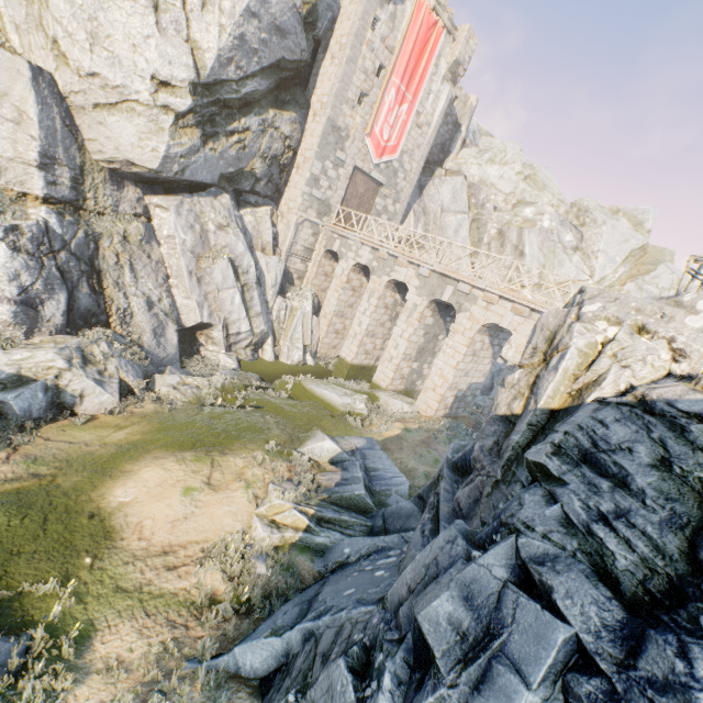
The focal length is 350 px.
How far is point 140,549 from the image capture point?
23.8 feet

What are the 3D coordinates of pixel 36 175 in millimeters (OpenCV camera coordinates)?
(-11003, -6164, 12289)

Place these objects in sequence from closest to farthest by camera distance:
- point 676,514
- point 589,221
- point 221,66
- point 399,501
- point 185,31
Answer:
point 676,514
point 399,501
point 185,31
point 221,66
point 589,221

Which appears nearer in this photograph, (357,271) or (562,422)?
(562,422)

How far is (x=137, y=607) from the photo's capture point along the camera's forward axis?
20.5ft

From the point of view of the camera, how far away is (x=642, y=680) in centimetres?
233

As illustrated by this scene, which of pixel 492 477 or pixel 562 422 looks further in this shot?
pixel 492 477

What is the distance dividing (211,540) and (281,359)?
1384cm

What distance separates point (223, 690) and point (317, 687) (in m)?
2.55

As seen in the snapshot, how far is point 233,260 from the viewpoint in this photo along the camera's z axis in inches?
722

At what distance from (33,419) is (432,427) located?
1343 cm

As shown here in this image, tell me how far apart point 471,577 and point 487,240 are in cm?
3297

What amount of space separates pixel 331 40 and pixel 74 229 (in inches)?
690

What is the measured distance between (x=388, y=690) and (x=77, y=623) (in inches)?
222

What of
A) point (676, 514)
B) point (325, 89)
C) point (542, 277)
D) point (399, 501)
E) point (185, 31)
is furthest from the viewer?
point (542, 277)

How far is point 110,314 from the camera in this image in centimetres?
1403

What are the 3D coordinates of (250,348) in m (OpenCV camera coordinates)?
(-5.58, -0.15, 19.52)

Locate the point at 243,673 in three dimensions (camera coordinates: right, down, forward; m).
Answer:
(-1.68, 5.01, 5.46)

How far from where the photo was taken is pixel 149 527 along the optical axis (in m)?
7.68

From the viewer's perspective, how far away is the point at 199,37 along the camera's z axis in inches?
570

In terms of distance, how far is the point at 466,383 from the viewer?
17766 mm

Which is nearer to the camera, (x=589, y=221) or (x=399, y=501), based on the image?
(x=399, y=501)

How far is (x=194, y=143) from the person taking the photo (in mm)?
15914
